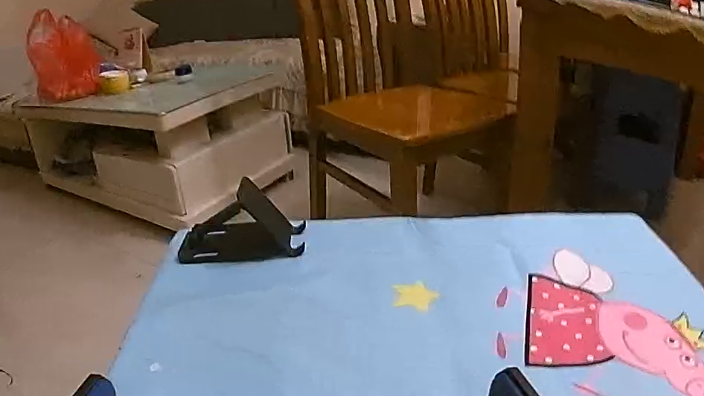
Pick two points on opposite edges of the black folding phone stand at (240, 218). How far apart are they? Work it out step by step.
True size ≈ 9.2 cm
Opposite edges: (240, 181), (241, 262)
Apparent size = √((241 − 240)² + (262 − 181)²) = 81 px
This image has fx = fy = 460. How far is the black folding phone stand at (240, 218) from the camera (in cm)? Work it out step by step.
Distance = focal length × true size / apparent size = 460 × 9.2 / 81 = 52.2 cm
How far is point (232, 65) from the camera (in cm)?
174.9
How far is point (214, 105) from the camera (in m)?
1.408
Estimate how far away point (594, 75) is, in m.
1.291
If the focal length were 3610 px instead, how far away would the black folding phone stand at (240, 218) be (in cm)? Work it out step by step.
Distance = focal length × true size / apparent size = 3610 × 9.2 / 81 = 410.0 cm
